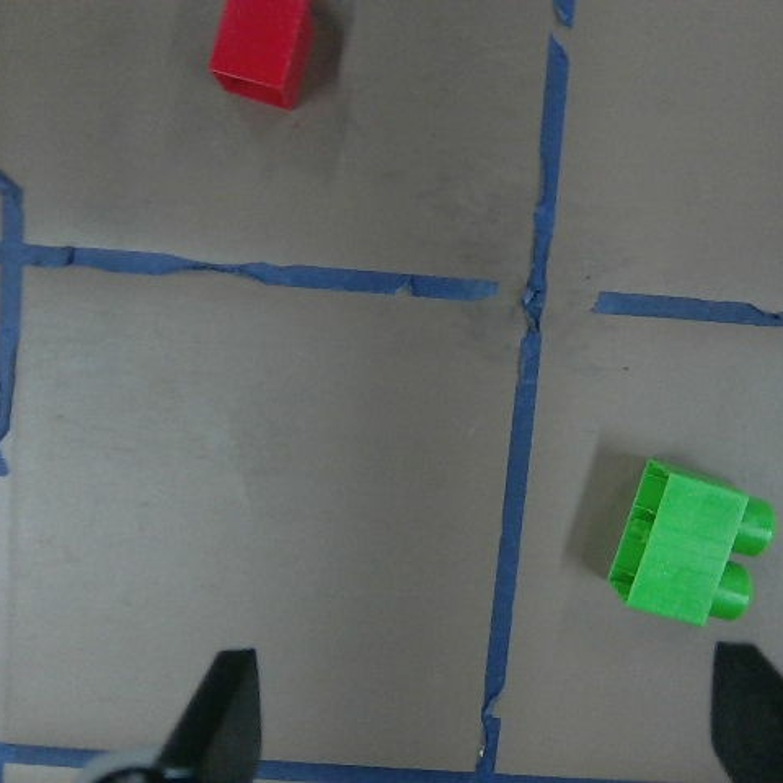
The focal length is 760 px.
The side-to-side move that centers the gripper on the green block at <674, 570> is 0.096 m to the right.
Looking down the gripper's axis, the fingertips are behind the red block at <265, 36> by 0.168 m.
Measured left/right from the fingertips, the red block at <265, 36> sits 0.077 m to the left.
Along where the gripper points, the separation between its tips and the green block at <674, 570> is 0.169 m.
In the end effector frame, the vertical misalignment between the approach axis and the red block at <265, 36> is 0.184 m up.
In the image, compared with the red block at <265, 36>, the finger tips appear lower.
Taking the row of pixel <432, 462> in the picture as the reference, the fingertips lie below it.
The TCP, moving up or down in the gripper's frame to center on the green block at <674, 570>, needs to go 0.039 m down.
